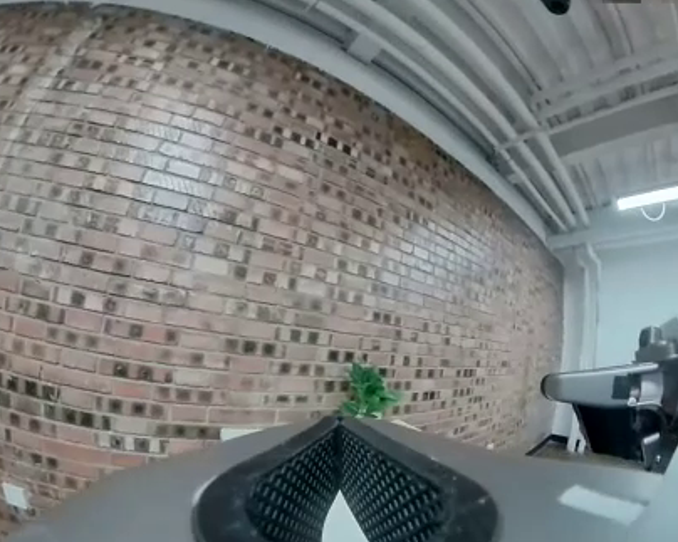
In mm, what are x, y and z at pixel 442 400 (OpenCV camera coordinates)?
(580, 708, 1241)

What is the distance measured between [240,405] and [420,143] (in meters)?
1.60

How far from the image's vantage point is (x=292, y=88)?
1.02 meters

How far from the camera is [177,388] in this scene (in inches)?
25.65

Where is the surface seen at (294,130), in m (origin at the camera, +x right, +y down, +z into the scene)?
(-0.181, -0.591, 0.994)

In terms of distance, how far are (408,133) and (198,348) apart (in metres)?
1.49

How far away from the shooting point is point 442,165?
149.6cm

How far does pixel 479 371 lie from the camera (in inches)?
57.13

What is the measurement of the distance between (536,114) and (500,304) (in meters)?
1.36

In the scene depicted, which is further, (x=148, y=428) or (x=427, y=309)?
(x=427, y=309)

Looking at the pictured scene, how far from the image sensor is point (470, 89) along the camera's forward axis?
3.927 feet

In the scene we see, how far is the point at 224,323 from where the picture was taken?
76.0 cm

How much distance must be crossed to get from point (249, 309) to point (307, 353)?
269 millimetres

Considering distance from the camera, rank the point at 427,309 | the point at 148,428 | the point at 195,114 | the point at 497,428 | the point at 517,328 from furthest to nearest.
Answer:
the point at 517,328 > the point at 497,428 > the point at 427,309 > the point at 195,114 > the point at 148,428

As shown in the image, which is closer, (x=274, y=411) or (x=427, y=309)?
(x=274, y=411)

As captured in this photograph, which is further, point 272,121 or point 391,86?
point 391,86

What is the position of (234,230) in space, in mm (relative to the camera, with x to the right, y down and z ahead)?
(-352, -141, 820)

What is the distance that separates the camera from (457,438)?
1.29 meters

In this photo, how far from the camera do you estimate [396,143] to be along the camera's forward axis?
1.30m

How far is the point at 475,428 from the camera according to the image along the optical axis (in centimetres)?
140.0

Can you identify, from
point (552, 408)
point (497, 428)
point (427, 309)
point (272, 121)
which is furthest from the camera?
point (552, 408)

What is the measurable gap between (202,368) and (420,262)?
1071 millimetres

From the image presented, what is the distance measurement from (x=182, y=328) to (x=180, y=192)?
0.44 m
